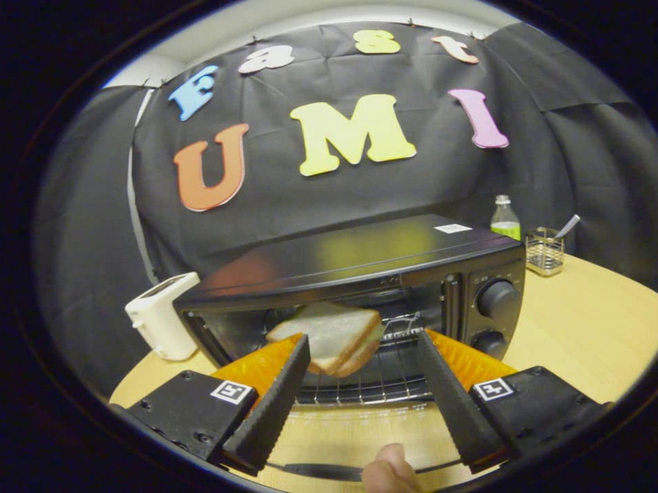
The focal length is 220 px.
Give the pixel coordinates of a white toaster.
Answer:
[162, 326]

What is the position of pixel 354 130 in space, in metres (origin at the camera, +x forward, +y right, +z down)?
(0.589, 0.062, -0.411)

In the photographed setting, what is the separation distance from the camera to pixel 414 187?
22.86 inches

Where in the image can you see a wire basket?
(544,251)

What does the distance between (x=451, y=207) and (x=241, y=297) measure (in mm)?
625

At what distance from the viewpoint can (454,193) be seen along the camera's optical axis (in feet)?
1.858

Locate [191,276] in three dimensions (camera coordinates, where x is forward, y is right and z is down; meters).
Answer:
(0.443, -0.330, 0.078)

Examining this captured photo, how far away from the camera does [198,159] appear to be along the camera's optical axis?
0.636 metres

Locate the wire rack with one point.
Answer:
(392,373)

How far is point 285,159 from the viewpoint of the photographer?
61.5 centimetres

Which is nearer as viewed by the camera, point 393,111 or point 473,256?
point 473,256

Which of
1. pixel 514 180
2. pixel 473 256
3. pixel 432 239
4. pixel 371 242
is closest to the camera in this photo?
pixel 473 256

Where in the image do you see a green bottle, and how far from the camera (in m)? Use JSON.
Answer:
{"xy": [505, 220], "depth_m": 0.312}

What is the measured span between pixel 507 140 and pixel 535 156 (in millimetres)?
166

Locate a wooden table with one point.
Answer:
(590, 329)

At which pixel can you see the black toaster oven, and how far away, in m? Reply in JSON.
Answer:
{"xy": [358, 257], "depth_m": 0.191}

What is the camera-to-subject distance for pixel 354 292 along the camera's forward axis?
0.144m

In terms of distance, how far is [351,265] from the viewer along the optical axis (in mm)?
173

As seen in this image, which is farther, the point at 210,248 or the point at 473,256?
the point at 210,248

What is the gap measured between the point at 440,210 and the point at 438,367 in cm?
59.5

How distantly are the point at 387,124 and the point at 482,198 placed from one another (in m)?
0.407

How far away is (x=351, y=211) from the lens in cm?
60.8

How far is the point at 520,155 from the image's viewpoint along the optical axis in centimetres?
50.8
